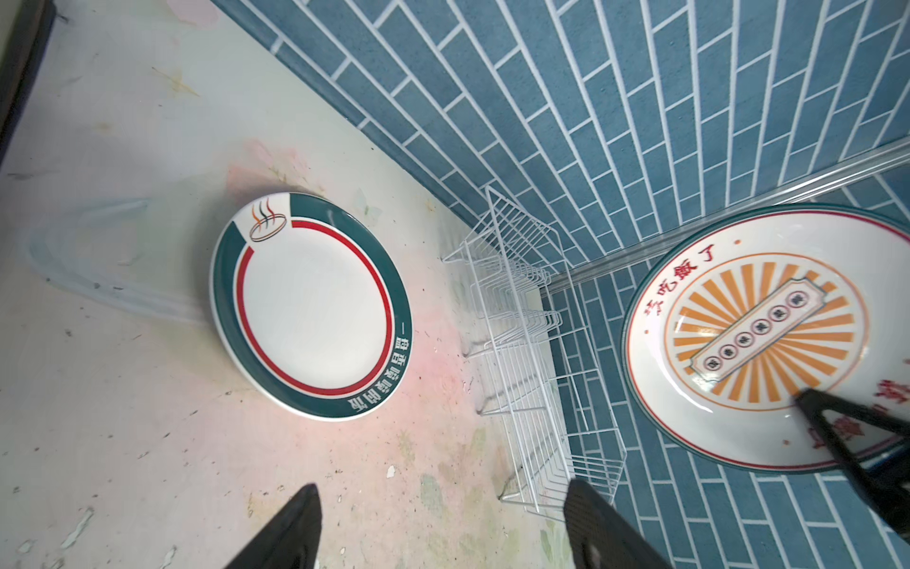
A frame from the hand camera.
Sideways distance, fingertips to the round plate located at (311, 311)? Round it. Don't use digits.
twelve centimetres to the left
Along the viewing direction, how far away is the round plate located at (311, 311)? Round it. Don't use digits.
thirty centimetres
